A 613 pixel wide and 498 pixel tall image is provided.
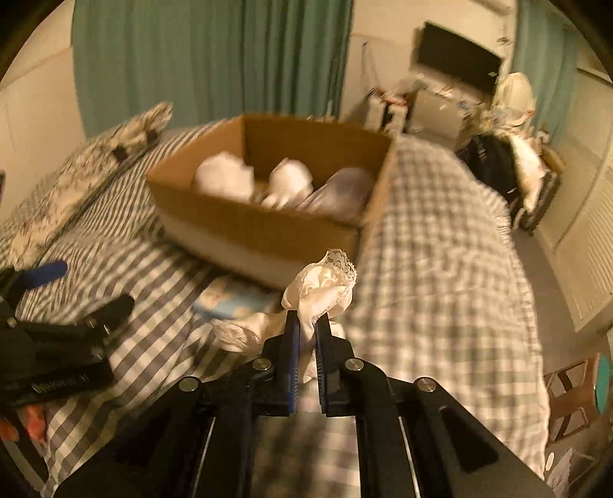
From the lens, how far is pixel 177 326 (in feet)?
0.610

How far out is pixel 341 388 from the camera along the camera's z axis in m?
0.067

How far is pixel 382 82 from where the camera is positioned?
57.22 inches

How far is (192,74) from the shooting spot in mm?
1005

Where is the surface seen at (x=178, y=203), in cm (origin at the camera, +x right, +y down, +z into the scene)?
(-10.8, -4.5, 17.5)

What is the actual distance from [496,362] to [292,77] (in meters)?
2.228

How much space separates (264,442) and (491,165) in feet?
3.918

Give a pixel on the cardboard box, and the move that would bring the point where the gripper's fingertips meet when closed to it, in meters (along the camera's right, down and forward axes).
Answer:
[268, 226], offset (-0.026, -0.057, 0.024)

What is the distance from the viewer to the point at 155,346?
0.156 meters

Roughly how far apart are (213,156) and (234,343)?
23.5 centimetres

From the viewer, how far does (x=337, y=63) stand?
146.7 cm

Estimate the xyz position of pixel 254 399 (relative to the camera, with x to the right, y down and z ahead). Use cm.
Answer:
(-1.5, 4.3, 6.1)

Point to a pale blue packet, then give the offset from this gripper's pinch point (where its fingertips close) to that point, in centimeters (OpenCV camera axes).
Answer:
(230, 303), offset (-7.2, 0.6, 8.0)

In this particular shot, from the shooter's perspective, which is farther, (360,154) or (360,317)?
(360,154)

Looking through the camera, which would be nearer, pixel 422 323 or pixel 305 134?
pixel 422 323

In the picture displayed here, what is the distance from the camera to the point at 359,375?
0.068 meters

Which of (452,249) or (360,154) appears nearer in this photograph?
(452,249)

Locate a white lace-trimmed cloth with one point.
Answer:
(326, 284)

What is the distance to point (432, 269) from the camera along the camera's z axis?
0.692 ft

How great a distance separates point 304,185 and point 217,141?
0.127 metres

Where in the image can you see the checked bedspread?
[441,249]
